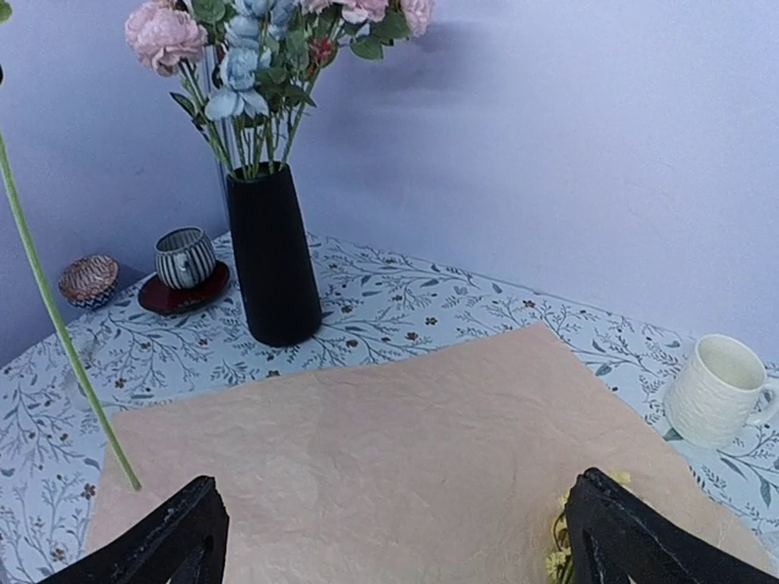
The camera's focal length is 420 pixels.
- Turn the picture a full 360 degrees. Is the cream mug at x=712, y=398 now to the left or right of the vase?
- Right.
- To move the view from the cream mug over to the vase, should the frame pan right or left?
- Left.
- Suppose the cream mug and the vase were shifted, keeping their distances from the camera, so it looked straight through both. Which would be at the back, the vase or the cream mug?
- The vase.
